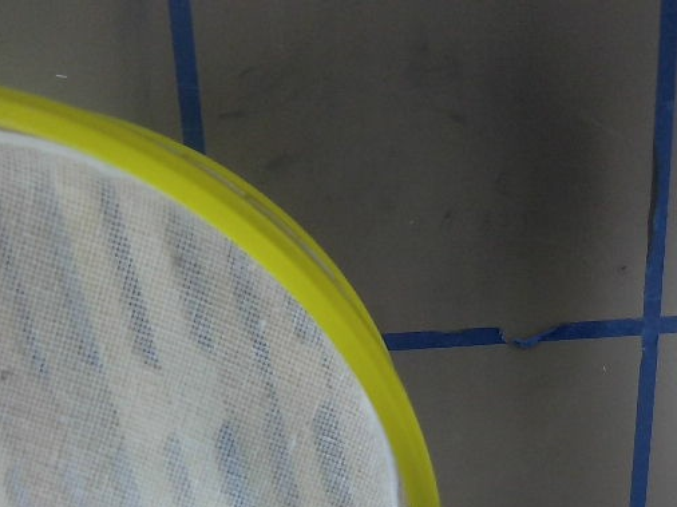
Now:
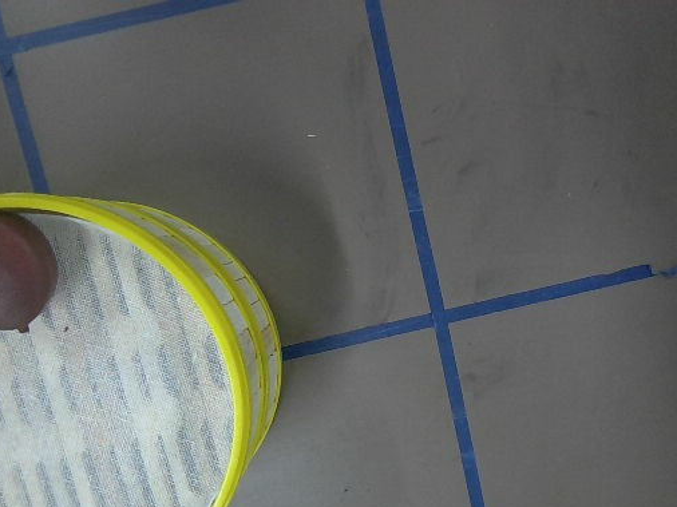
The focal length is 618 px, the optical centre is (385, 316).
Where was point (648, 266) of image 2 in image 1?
[498, 330]
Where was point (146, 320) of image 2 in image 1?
out of view
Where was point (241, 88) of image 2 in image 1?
out of view
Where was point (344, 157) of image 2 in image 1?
[107, 115]
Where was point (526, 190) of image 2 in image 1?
[356, 206]
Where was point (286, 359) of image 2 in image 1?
hidden
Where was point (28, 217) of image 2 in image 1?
out of view
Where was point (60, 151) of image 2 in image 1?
out of view
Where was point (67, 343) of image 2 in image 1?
out of view
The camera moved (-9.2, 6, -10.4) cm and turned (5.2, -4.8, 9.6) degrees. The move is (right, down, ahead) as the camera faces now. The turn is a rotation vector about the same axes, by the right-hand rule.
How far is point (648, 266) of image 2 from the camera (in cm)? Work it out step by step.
Match in image 1: (498, 330)
Lens distortion: small
Without the rotation = (498, 330) rotated by (-5.2, 4.8, -9.6) degrees = (558, 363)
Disparity in y = 363 - 266 = 97 px
Pixels from centre = 363 - 316 = 47 px
Depth = (focal length * move down - pixels from centre * move ahead) / disparity = (618 * 6 - 47 * (-10.4)) / 97 = (3708 - (-488.8)) / 97 = 4196.8 / 97 = 43.3 cm
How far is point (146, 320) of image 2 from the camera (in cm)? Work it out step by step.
Match in image 1: out of view, so can't triangulate
Estimated depth ~ 34.3 cm
